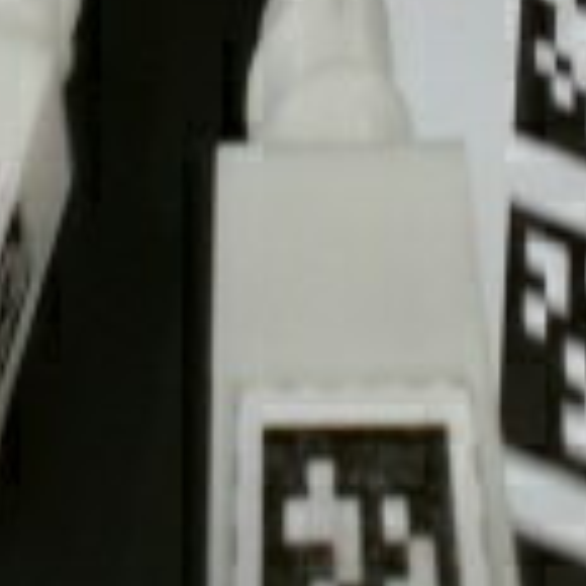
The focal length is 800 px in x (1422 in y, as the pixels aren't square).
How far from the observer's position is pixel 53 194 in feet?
0.683

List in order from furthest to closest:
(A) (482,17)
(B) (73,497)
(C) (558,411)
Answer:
(A) (482,17) → (C) (558,411) → (B) (73,497)

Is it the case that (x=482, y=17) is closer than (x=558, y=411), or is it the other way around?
(x=558, y=411)

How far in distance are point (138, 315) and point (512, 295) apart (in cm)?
10.6

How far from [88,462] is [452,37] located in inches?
5.31

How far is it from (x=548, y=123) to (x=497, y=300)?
0.142ft

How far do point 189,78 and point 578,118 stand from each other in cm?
12.2

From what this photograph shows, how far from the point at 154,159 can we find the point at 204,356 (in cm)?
3.8

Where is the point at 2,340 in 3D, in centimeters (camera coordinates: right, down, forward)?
(-6.8, 0.6, 18.9)

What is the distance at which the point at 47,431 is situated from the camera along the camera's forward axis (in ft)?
0.660

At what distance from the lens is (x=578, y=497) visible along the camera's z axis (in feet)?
0.700

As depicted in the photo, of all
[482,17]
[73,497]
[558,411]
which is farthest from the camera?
[482,17]

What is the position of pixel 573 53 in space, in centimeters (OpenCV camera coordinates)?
(9.2, -4.4, 25.9)

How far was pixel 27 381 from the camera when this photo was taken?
0.204 meters

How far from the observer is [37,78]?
19.3 centimetres

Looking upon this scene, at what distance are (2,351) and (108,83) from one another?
0.062 meters

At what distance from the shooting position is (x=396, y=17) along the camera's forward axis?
0.833 feet

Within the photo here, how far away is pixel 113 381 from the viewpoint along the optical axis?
20.7 centimetres

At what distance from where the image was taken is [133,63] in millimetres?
237

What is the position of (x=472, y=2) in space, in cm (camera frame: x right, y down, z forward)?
(5.9, -5.4, 26.0)

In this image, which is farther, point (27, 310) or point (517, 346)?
point (517, 346)

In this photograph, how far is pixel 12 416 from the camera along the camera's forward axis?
7.92 inches
